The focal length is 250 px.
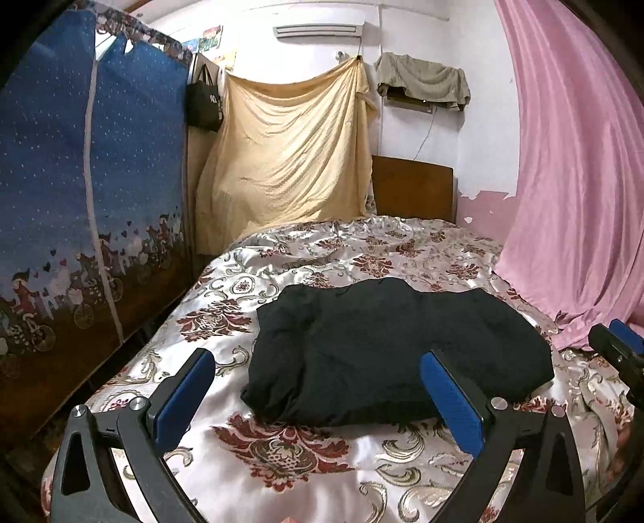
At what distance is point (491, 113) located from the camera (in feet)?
3.656

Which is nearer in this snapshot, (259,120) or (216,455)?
(216,455)

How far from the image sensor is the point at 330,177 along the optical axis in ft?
4.941

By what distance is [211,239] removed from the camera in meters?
1.468

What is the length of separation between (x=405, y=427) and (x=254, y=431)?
0.674ft

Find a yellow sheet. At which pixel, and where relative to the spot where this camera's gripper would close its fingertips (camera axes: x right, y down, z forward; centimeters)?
(290, 148), offset (-18.7, -92.5, 137.2)

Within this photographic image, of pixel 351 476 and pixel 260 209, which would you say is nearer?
pixel 351 476

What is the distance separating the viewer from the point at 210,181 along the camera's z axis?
136.5 cm

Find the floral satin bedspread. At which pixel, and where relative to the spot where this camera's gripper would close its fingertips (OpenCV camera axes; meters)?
(281, 462), offset (-0.039, 0.163, 0.084)

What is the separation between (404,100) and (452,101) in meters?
0.417

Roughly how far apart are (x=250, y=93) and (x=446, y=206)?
1.829m

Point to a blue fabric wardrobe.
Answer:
(88, 193)

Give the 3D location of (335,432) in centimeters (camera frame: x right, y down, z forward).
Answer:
(2.2, 20.1, 28.4)

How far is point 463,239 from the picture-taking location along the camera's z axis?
1308 millimetres

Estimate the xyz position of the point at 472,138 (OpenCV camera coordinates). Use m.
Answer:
(1.226, -1.126, 1.453)

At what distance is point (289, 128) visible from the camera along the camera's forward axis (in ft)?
5.022

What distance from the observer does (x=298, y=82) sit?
4.840ft

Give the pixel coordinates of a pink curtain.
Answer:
[580,181]

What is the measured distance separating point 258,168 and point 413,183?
120.9 cm

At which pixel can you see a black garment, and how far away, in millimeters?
(398,350), 310 millimeters

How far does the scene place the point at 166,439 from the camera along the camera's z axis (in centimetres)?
5.8

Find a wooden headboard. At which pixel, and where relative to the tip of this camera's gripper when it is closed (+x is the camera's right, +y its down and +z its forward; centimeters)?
(414, 188), offset (78.3, -77.7, 167.9)

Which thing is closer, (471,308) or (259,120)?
(471,308)
